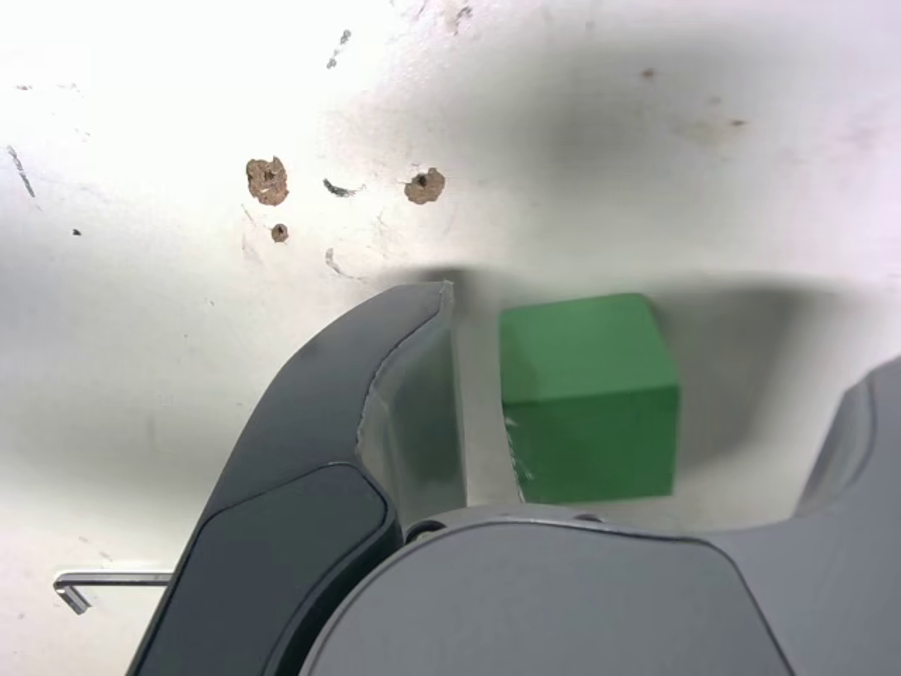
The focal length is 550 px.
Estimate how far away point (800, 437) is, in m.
0.18
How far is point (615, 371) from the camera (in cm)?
12.6
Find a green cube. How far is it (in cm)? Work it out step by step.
Position in the image: (589, 399)
Endpoints: (503, 405), (678, 392)
Size in the image = √((678 − 503)² + (405 − 392)²) = 175 px
Physical size ≈ 3.8 cm
Depth = focal length × physical size / size in the image = 550 × 3.8 / 175 = 11.9 cm
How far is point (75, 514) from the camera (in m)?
0.23
